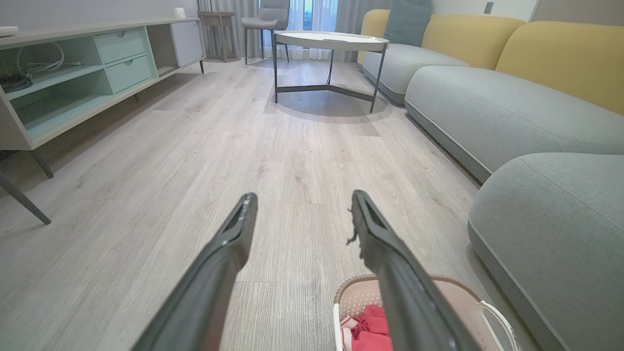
The spot at pixel (121,26) closer than the spot at pixel (394,67)? yes
How far is the spot at pixel (77,66) from where the picture was taken? Use a full sentence. The distance between the camera and the spot at pixel (77,66) comes out to 1.1 meters.
Less than 0.7 meters from the camera: is that where the spot at pixel (544,41) is? no
For this image, determine the depth of the spot at pixel (200,38). Use a full sentence. The range from the camera to the spot at pixel (200,38) is 2.4 meters.
Which one is farther, camera-wise: the spot at pixel (211,167) or the spot at pixel (169,202)? Use a full sentence. When the spot at pixel (211,167) and the spot at pixel (169,202) are compared by camera distance, the farther is the spot at pixel (211,167).
If you stretched a string from the spot at pixel (211,167) straight to the spot at pixel (544,41), how long would it be? Use a full sentence. Taking depth into account, the spot at pixel (211,167) and the spot at pixel (544,41) are 2.0 meters apart.
Estimate, in the real 3D scene, the distance from the spot at pixel (77,66) to the spot at pixel (394,67). Use a full sentence. Taking depth into account, the spot at pixel (77,66) and the spot at pixel (394,67) are 2.0 meters apart.
